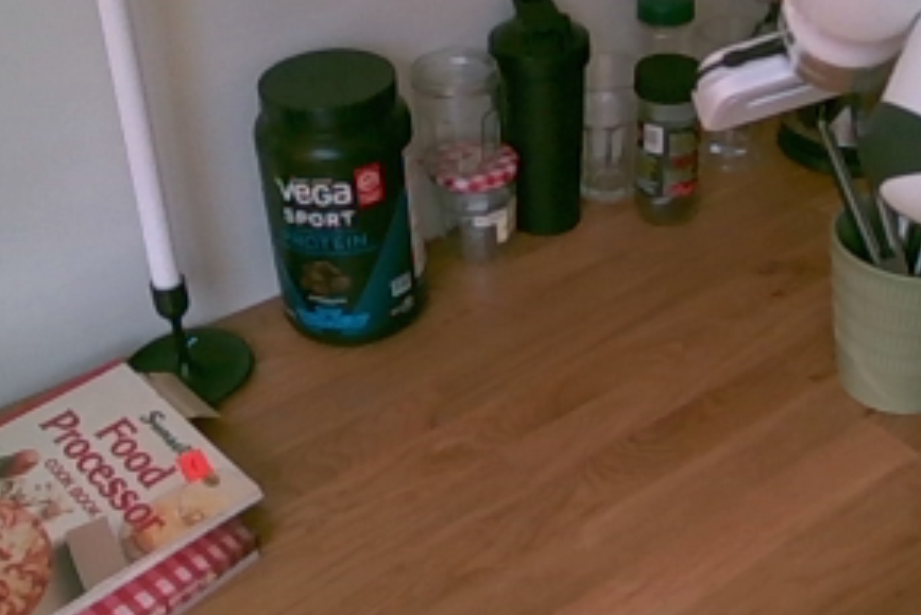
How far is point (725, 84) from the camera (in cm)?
85.6
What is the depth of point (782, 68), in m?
0.855
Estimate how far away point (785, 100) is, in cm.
89.7
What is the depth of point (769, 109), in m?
0.907
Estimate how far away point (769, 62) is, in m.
0.856
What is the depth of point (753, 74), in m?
0.855
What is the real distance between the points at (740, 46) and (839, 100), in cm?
13.2
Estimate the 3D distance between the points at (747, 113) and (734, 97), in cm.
4.3
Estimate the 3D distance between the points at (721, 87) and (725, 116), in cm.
4.1
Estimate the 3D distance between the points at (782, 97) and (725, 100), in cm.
5.1
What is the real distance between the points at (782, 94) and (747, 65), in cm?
4.8
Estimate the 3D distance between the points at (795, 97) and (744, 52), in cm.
7.4
